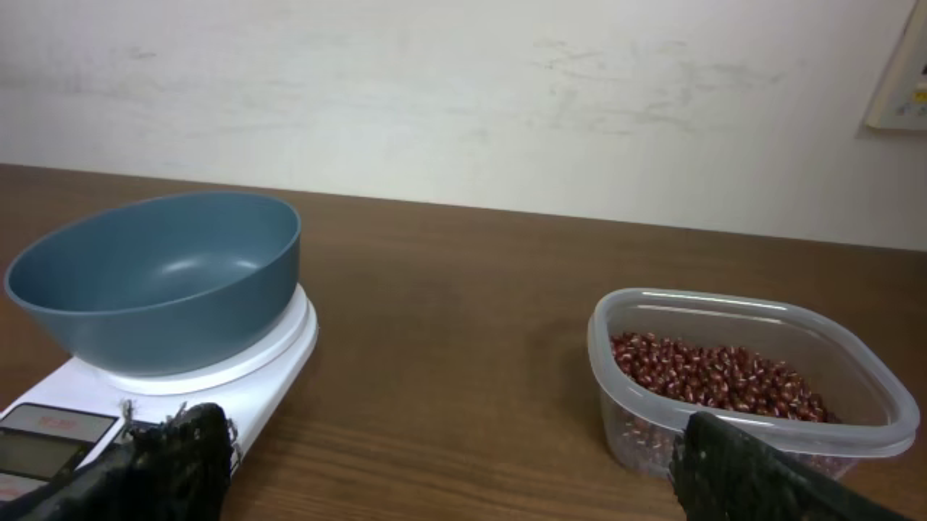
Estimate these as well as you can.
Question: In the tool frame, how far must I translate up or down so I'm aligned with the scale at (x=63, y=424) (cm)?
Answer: Move the gripper 13.3 cm down.

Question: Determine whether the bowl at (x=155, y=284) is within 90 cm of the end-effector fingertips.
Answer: yes

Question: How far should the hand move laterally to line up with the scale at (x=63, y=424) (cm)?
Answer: For the scale at (x=63, y=424): 23.6 cm left.

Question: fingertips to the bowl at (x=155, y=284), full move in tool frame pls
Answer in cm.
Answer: Shift 24.0 cm left, 9.8 cm down and 25.1 cm forward.

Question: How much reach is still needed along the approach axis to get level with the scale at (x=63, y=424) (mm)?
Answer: The scale at (x=63, y=424): 137 mm.

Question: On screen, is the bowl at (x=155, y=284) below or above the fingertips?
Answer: The bowl at (x=155, y=284) appears above the fingertips in the picture.

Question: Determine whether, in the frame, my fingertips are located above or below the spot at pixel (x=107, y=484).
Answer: The fingertips appear above the spot at pixel (x=107, y=484) in the frame.

